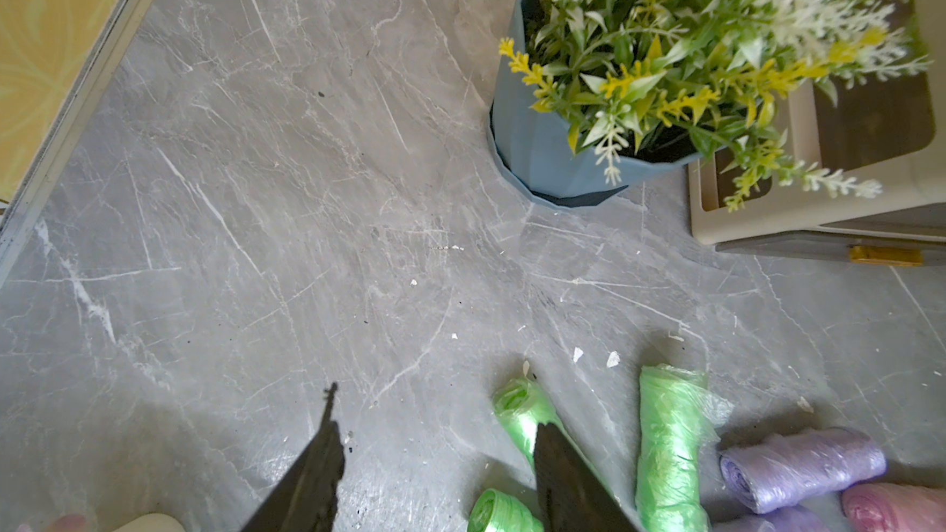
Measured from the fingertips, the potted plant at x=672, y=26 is 16.8cm away.
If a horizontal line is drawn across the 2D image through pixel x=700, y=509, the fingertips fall above it.
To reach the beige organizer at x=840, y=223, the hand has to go right.
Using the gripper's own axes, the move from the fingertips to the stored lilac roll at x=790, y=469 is 25.2cm right, 16.3cm down and 9.5cm forward.
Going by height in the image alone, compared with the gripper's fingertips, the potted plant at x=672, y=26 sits higher.
